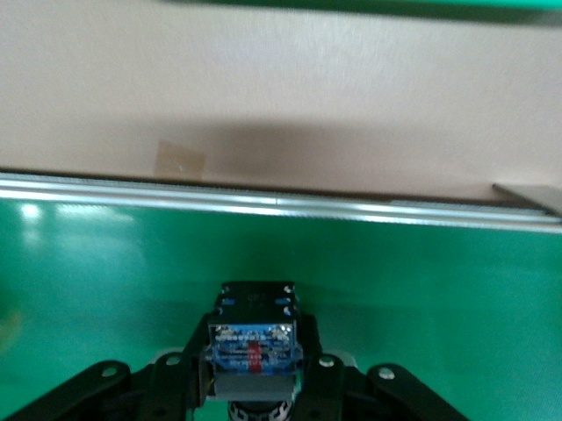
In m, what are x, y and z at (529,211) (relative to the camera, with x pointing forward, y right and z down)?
(0.156, 0.114, 0.000)

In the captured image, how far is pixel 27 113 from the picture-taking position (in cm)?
20.1

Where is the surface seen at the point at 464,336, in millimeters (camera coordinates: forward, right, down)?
(154, 82, 57)

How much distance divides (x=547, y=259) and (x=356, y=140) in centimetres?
10.7

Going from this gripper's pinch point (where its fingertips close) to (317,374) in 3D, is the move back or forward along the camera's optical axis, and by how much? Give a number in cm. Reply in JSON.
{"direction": "back", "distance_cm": 5.5}

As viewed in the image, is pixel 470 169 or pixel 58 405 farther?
pixel 470 169

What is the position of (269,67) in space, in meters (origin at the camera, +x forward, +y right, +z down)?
(0.185, -0.008, -0.079)

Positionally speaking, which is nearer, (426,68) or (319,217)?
(319,217)

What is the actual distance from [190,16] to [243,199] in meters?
0.109

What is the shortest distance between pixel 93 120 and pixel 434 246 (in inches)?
7.78

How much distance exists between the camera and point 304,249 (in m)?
0.144

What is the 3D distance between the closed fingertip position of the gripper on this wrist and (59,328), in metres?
0.099

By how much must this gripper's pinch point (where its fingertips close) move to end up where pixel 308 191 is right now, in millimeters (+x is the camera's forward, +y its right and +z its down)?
(43, 26, -72)

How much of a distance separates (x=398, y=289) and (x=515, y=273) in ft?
0.162

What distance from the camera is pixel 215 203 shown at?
0.142 meters

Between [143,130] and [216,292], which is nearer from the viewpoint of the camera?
[216,292]

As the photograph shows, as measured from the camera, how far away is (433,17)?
0.564 ft

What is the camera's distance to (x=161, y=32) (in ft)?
0.597

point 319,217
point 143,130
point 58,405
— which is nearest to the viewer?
point 58,405

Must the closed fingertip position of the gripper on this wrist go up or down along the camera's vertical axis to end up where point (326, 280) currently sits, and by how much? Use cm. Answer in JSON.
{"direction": "up", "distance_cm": 3.0}

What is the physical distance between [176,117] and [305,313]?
0.131m

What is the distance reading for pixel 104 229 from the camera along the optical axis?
0.479 ft

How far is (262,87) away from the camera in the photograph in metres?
0.189

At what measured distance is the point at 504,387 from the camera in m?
0.162

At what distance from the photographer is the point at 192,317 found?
158mm

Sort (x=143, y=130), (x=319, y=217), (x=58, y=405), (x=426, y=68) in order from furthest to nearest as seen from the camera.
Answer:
(x=143, y=130) → (x=426, y=68) → (x=319, y=217) → (x=58, y=405)
